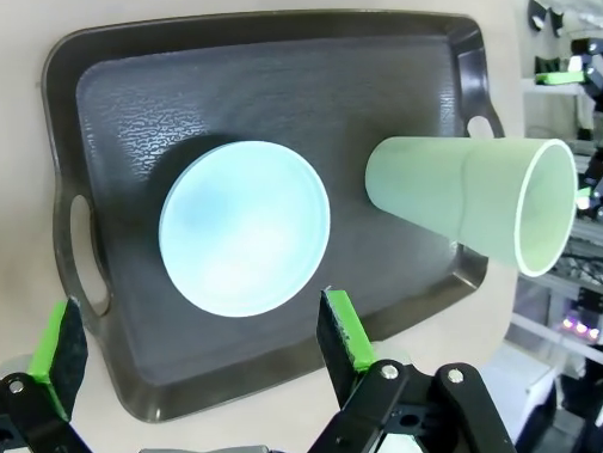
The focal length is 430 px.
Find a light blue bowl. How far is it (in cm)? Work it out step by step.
Location: (244, 227)
Edges: (244, 141), (244, 317)
Apparent size = 317 - 141 = 176 px
Actual size ≈ 11.3 cm
Depth = focal length × actual size / apparent size = 430 × 11.3 / 176 = 27.6 cm
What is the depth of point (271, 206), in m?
0.269
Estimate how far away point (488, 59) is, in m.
0.413
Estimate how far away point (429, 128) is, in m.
0.383
